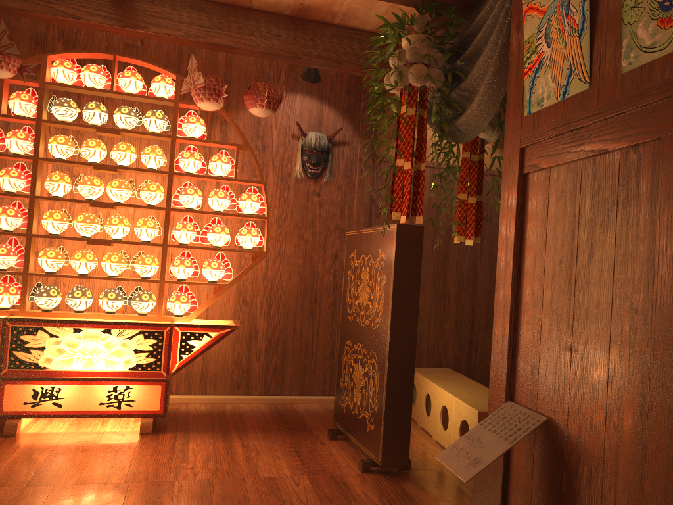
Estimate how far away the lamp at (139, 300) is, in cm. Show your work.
Endpoints: (132, 291), (152, 309)
Physical span ≈ 16.3 cm
Apparent span = sqrt((152 - 132)^2 + (309 - 291)^2) = 27 px
Focal length ≈ 580 px
Depth = focal length * physical span / apparent span = 580 * 16.3 / 27 = 350.1 cm
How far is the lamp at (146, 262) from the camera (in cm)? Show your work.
Endpoints: (133, 256), (155, 273)
Physical span ≈ 16.8 cm
Apparent span = sqrt((155 - 133)^2 + (273 - 256)^2) = 28 px
Depth = focal length * physical span / apparent span = 580 * 16.8 / 28 = 348.0 cm
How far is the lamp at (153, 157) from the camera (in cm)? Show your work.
Endpoints: (140, 157), (165, 157)
Physical span ≈ 15.5 cm
Apparent span = 165 - 140 = 25 px
Depth = focal length * physical span / apparent span = 580 * 15.5 / 25 = 359.6 cm
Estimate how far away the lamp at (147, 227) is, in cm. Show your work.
Endpoints: (136, 235), (159, 222)
Physical span ≈ 16.1 cm
Apparent span = sqrt((159 - 136)^2 + (235 - 222)^2) = 26 px
Depth = focal length * physical span / apparent span = 580 * 16.1 / 26 = 359.2 cm
